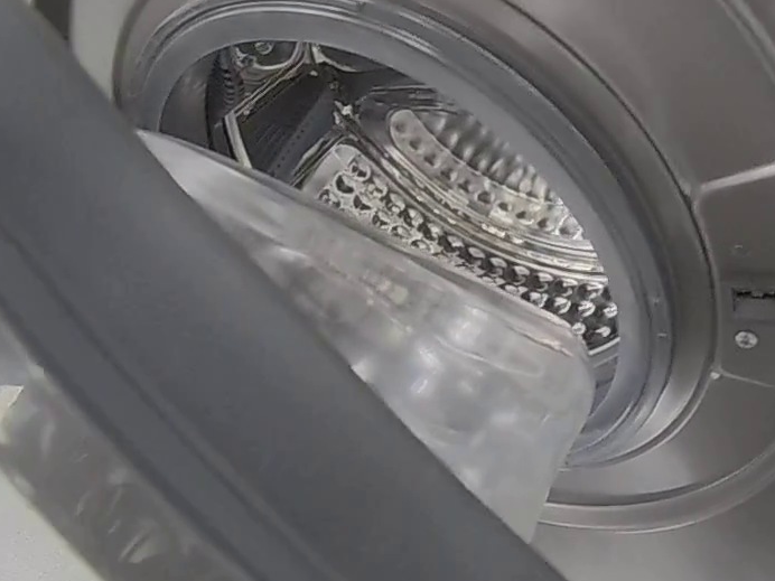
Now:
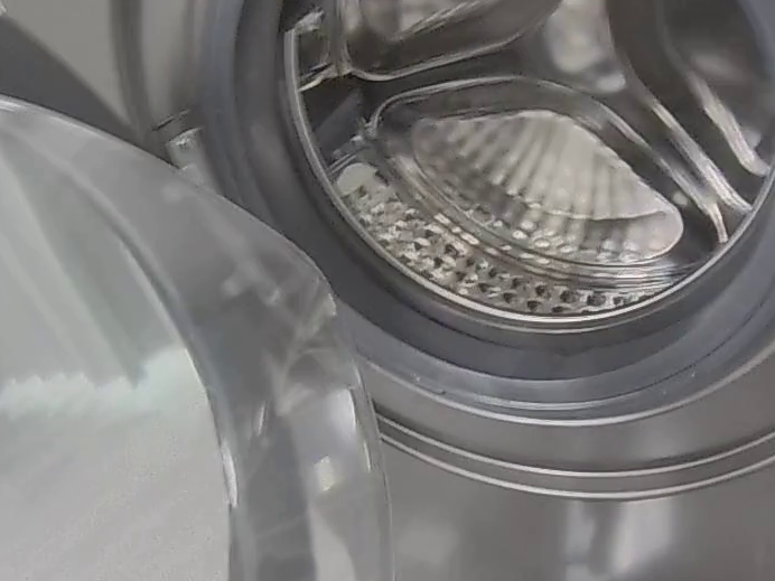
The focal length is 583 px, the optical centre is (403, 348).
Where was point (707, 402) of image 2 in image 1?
[583, 476]
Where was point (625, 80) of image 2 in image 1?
hidden
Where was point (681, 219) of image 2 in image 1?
hidden
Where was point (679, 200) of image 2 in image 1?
hidden
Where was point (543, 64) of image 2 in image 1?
hidden
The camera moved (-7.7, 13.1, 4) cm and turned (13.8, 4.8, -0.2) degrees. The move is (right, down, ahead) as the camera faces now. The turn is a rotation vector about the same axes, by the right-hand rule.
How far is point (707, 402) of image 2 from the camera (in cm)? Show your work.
Same point in image 1: (583, 476)
Lens distortion: too large to triangulate
Depth ≈ 28.3 cm
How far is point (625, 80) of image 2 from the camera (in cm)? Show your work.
Same point in image 1: hidden, so can't triangulate
Depth ≈ 45.8 cm
